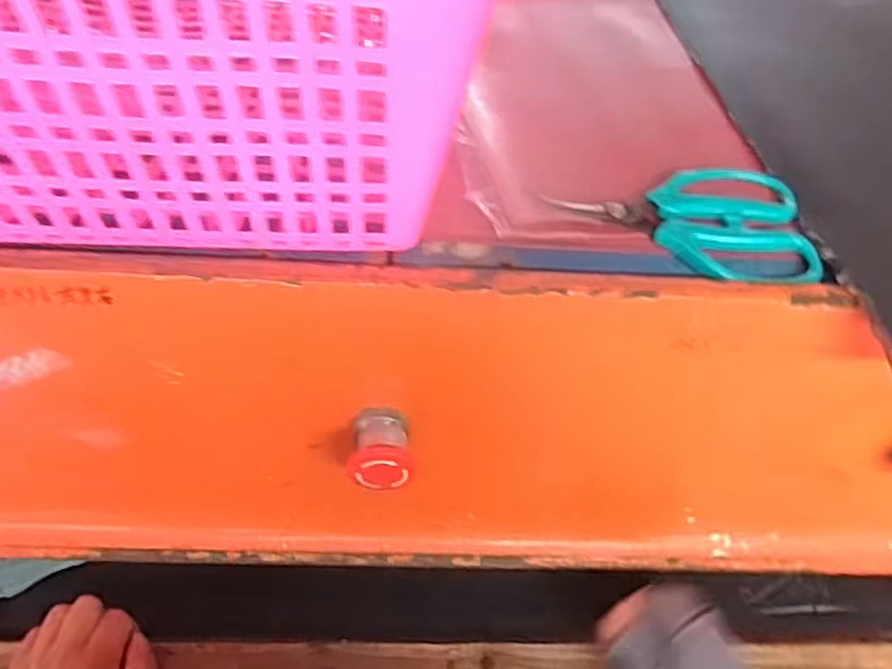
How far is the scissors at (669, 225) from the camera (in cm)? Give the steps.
Edge pixels: (545, 200), (796, 200)
True span across the line of sight ≈ 13.4 cm
Apparent span = 796 - 545 = 251 px
Focal length ≈ 710 px
Distance from the camera = focal length · true span / apparent span = 710 · 13.4 / 251 = 37.9 cm
